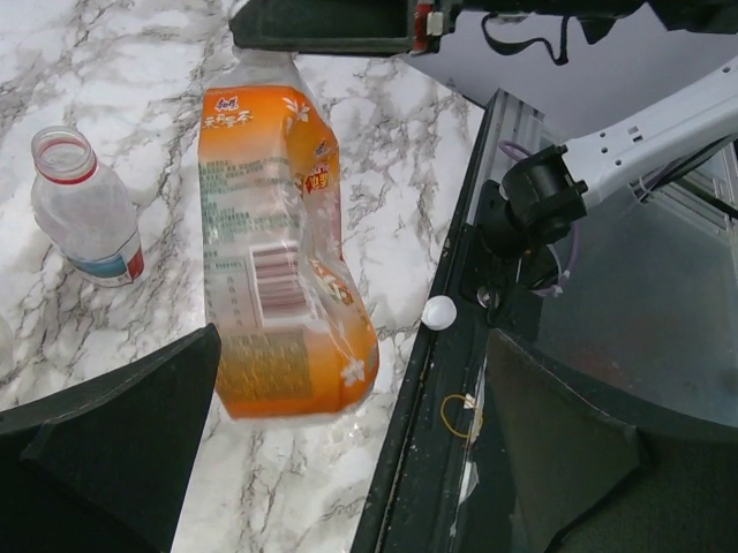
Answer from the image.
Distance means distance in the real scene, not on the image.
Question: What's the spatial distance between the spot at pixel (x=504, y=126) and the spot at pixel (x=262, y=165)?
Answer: 0.629 metres

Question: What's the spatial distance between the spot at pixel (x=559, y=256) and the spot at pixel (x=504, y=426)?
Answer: 0.555 metres

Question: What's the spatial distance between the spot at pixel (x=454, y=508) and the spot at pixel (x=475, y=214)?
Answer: 0.354 metres

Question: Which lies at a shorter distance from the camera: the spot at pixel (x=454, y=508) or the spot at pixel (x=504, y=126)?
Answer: The spot at pixel (x=454, y=508)

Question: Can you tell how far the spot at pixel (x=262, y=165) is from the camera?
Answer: 0.171 metres

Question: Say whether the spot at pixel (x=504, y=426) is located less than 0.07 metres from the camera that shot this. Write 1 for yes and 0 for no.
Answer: 0

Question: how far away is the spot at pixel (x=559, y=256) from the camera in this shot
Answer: 0.632 metres

